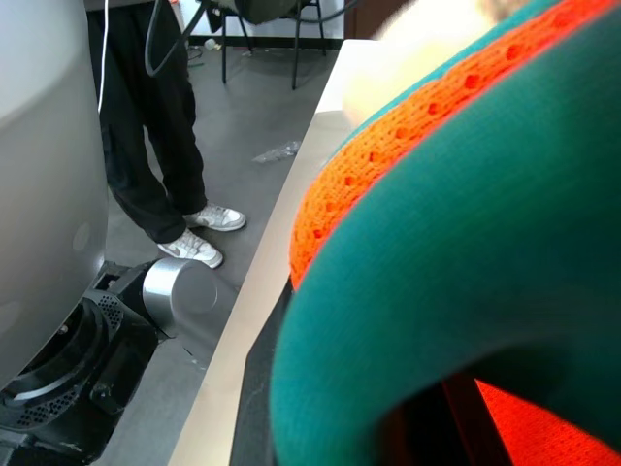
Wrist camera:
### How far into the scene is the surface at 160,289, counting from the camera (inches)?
The surface at 160,289 sits about 14.7in away.

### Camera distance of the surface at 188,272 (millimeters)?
I'd say 400mm.

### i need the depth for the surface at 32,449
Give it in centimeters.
24.0cm.

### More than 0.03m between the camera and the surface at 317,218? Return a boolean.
true

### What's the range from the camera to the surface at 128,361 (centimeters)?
Close to 30.0cm.

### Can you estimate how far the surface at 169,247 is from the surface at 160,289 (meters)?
It's about 0.766m.

